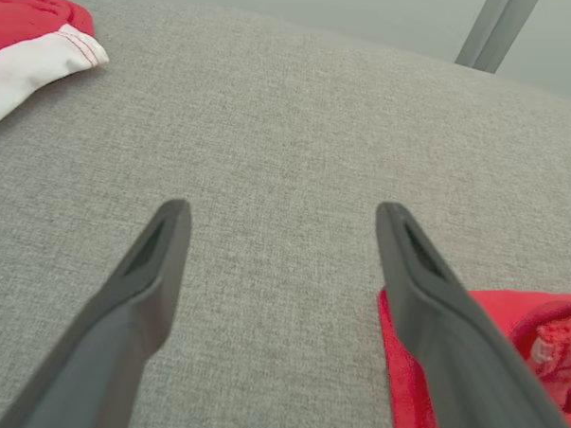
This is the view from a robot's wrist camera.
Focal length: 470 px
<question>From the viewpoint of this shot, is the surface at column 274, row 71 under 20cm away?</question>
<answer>No.</answer>
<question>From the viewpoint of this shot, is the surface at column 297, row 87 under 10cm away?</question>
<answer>No.</answer>
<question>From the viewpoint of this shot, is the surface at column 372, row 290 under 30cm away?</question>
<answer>Yes.</answer>
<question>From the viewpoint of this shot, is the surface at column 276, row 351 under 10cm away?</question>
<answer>No.</answer>
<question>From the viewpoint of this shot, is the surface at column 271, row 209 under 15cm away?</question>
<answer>No.</answer>
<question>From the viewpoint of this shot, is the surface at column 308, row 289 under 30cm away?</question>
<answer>Yes.</answer>
